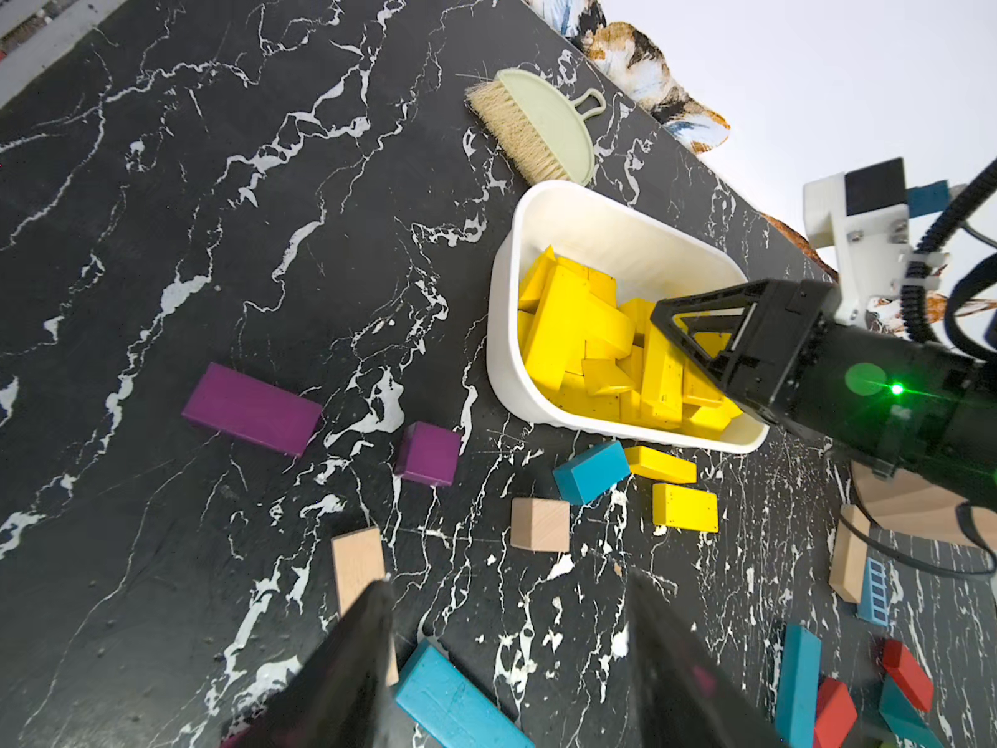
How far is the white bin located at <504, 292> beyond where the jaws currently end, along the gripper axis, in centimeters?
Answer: 19.2 centimeters
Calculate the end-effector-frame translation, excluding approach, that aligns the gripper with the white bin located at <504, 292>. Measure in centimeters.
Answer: 0.5 centimeters left, 0.8 centimeters up
